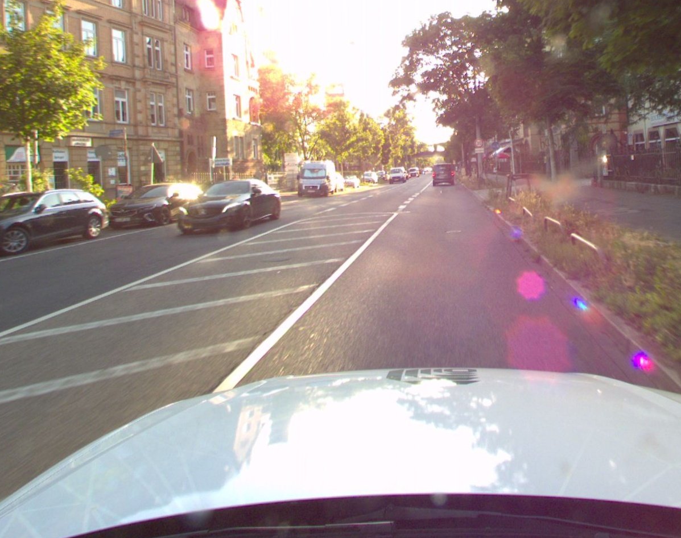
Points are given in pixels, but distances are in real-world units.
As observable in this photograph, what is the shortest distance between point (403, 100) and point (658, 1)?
36.0 metres

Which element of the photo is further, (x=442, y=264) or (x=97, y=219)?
(x=97, y=219)

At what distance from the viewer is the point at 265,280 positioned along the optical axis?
8.22 meters

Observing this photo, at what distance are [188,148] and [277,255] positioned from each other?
3525 centimetres

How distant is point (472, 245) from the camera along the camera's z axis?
1036cm

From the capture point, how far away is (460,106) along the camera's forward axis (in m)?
32.8

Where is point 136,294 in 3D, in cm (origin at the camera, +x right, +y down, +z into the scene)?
(-256, 26, 783)

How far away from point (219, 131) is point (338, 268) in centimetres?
3989

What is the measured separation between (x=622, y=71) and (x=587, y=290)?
8.18ft

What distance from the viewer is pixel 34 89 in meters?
17.1

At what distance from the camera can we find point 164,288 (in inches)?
322

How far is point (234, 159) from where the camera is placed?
4737 centimetres

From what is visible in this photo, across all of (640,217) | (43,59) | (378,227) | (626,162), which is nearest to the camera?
(640,217)

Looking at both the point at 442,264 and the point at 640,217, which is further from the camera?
the point at 640,217

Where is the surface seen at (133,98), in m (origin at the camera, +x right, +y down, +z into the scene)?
(-13.65, -11.40, 37.95)

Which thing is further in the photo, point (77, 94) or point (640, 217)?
point (77, 94)

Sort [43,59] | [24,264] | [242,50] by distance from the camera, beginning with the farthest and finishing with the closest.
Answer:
[242,50] → [43,59] → [24,264]

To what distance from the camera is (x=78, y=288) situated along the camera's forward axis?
8.82 m

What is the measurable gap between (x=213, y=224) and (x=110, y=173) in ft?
79.0

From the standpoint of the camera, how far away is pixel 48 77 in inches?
654

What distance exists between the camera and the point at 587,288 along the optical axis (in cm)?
592

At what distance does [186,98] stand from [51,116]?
1087 inches

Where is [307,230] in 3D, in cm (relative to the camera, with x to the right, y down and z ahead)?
(-78, -101, 1452)
